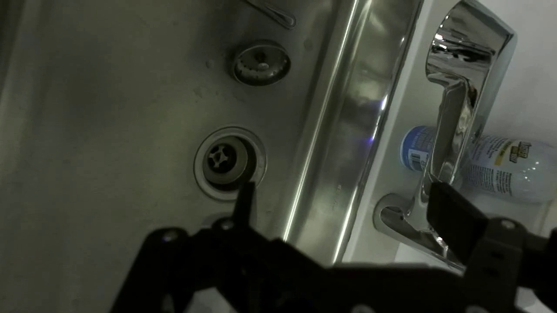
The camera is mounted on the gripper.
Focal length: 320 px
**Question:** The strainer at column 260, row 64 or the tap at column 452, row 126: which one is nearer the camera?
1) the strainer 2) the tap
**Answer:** 2)

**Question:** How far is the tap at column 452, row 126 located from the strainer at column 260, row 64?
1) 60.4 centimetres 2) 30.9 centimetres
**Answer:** 2)

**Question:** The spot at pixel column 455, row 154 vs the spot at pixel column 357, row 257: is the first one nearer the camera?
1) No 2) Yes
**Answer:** 2)

